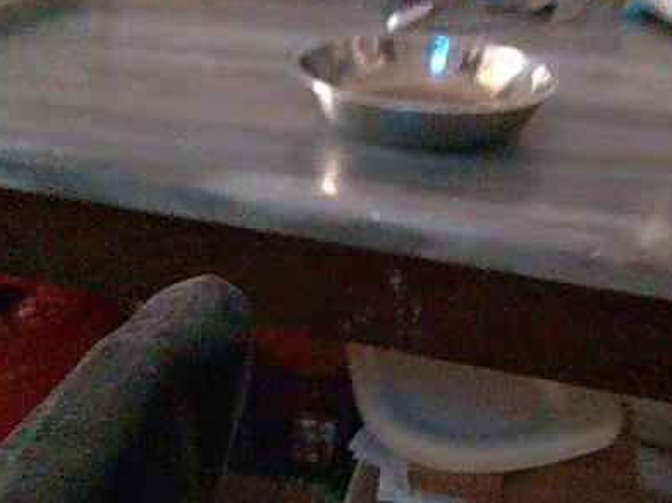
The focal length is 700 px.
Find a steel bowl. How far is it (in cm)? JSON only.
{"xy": [389, 72], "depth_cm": 41.0}
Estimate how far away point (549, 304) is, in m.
0.297
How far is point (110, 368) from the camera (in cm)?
7.0
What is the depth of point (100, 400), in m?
0.066
